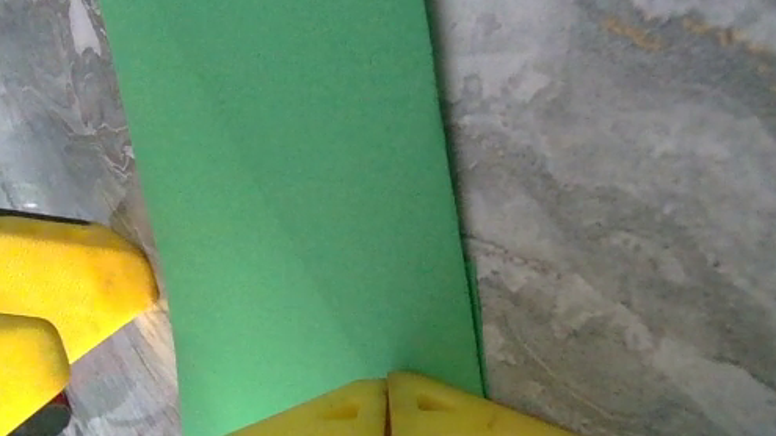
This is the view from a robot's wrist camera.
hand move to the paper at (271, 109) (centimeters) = left: 1.8; up: 4.0; forward: 2.1
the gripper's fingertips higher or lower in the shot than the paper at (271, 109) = lower
